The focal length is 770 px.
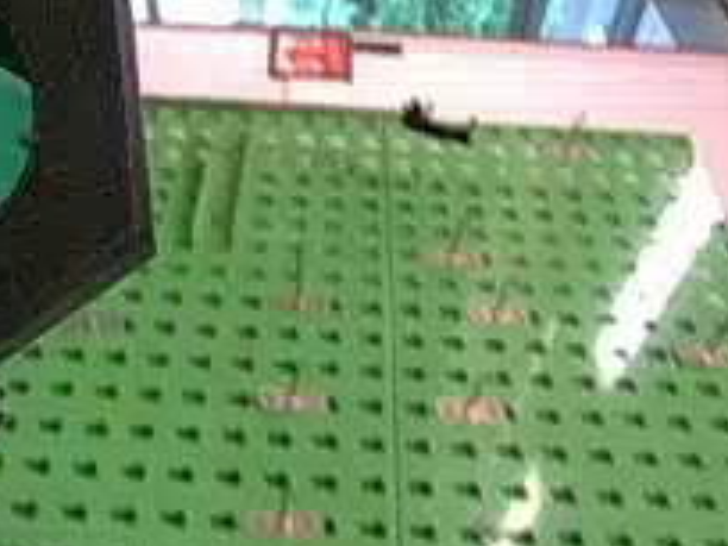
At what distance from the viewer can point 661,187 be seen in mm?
1190

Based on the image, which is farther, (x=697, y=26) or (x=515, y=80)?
(x=697, y=26)

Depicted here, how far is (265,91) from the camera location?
152.0 centimetres

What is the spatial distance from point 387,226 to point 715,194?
1.658 feet

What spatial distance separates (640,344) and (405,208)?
0.363 meters

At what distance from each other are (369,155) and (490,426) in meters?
0.504

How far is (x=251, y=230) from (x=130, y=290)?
188mm

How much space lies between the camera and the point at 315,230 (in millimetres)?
1060

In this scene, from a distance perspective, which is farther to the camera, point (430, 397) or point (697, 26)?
point (697, 26)

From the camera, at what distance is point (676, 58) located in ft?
5.319

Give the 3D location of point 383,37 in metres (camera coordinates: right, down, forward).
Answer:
(0.036, -0.482, 1.618)

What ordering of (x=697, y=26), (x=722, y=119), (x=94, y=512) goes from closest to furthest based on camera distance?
(x=94, y=512) → (x=722, y=119) → (x=697, y=26)

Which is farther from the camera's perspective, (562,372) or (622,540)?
(562,372)

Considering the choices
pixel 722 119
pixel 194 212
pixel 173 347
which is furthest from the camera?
pixel 722 119

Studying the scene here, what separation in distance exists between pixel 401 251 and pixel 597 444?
0.356 m

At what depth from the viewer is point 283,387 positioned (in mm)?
868

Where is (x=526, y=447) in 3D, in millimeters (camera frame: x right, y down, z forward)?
(175, 191, 841)

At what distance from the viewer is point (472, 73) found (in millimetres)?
1534

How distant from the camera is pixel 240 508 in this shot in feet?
2.490

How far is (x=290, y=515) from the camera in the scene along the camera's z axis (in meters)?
0.758

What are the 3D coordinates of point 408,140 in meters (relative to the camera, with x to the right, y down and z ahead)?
(0.067, -0.205, 1.228)

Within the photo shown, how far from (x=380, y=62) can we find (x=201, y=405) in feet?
3.027

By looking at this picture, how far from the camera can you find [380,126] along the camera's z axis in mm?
1248
